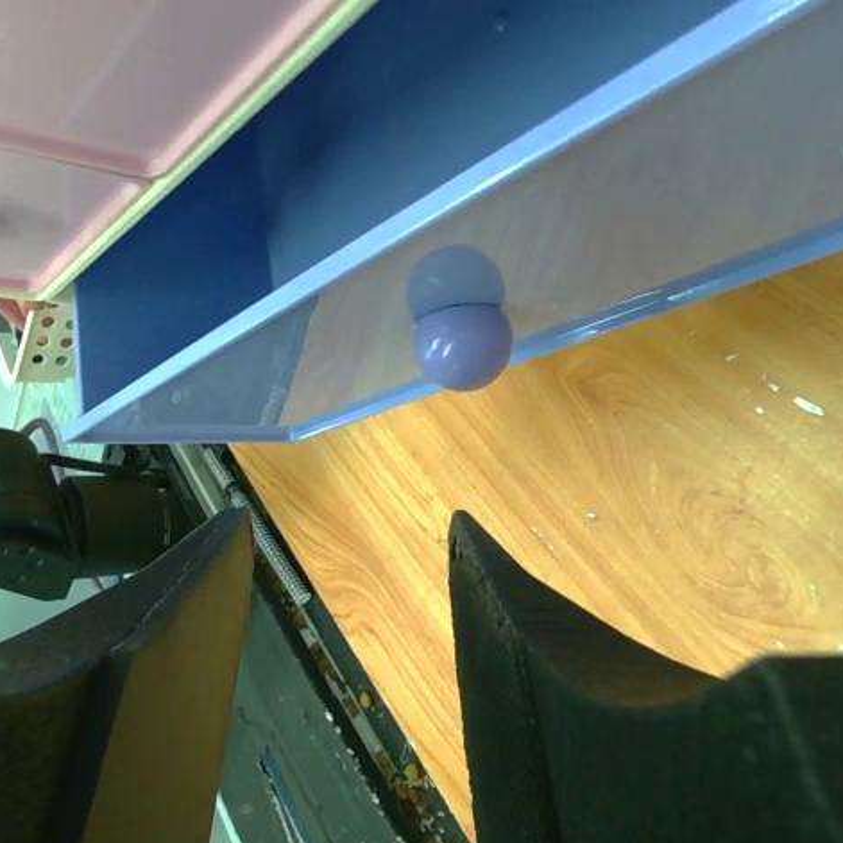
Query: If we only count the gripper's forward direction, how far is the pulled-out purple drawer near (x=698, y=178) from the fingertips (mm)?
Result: 12 millimetres
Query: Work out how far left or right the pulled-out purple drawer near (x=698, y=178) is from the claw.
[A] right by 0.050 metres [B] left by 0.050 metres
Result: [A]
